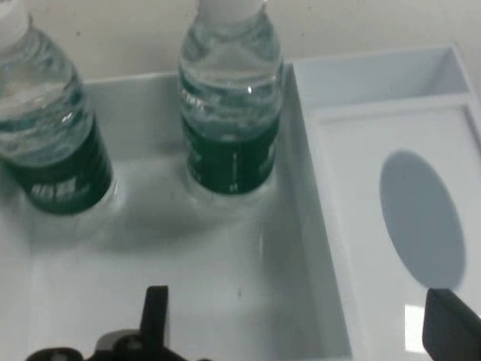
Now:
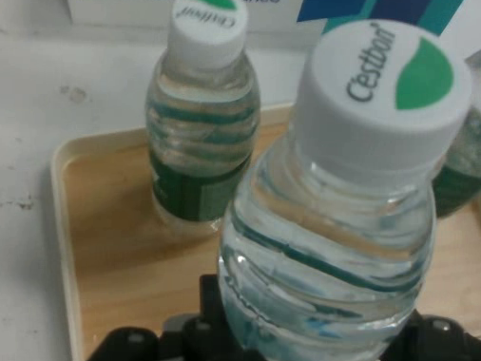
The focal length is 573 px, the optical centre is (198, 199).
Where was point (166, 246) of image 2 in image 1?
out of view
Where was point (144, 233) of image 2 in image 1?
out of view
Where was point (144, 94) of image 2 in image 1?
out of view
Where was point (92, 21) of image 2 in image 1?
out of view
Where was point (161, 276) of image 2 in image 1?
out of view
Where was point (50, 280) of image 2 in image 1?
out of view
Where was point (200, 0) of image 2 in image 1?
out of view
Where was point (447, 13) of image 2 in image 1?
out of view
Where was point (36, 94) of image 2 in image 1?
out of view
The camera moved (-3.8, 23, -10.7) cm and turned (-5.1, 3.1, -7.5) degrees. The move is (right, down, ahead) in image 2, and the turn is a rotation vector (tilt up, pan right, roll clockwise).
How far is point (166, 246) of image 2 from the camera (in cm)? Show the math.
Match in image 1: out of view, so can't triangulate
Depth ~ 36.8 cm
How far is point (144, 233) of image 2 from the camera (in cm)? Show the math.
Match in image 1: out of view, so can't triangulate
Depth ~ 37.1 cm
